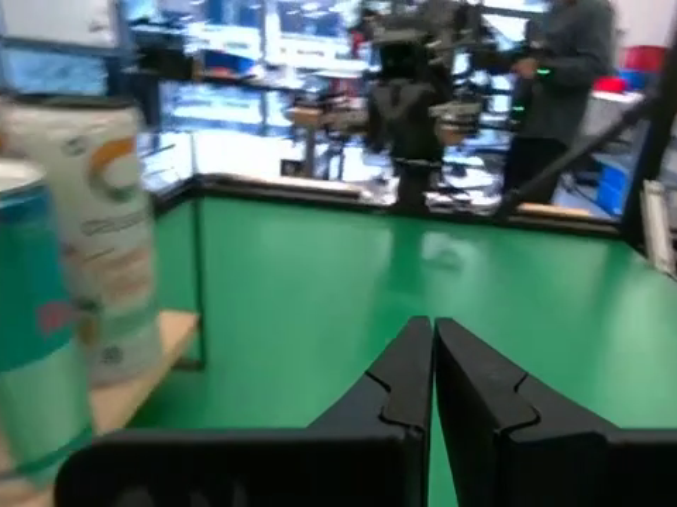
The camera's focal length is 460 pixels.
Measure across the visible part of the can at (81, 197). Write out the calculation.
Physical size: about 15.4 cm
Opposite edges: (69, 95), (103, 384)
Size in pixels = sqrt((103 - 69)^2 + (384 - 95)^2) = 291 px
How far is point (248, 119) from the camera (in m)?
3.48
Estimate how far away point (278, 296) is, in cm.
47.4
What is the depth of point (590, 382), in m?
0.40
